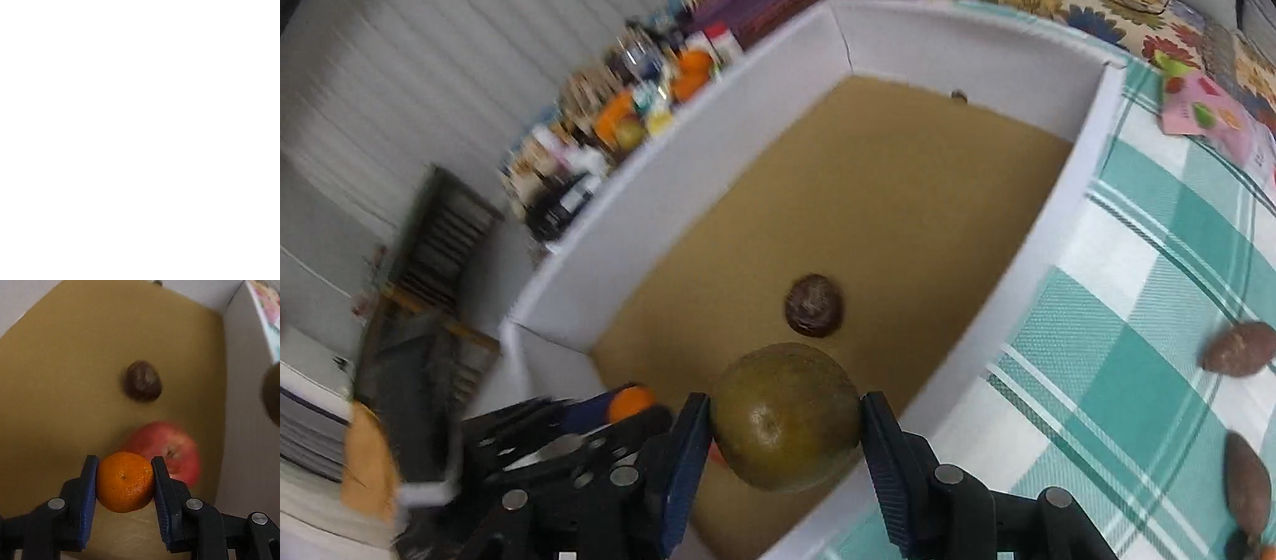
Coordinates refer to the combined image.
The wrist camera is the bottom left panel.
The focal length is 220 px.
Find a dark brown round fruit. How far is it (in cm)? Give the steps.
Location: (144, 383)
Edges: (127, 367), (157, 398)
Span in the image = √((157 − 127)² + (398 − 367)²) = 43 px
Real span ≈ 4.4 cm
Depth = focal length × real span ÷ span in the image = 220 × 4.4 ÷ 43 = 22.5 cm
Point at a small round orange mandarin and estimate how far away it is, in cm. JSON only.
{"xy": [124, 482], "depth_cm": 9.6}
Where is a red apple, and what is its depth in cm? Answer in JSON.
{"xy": [168, 445], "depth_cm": 15.8}
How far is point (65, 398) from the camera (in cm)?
21.4
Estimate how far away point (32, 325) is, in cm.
24.8
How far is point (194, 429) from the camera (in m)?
0.24
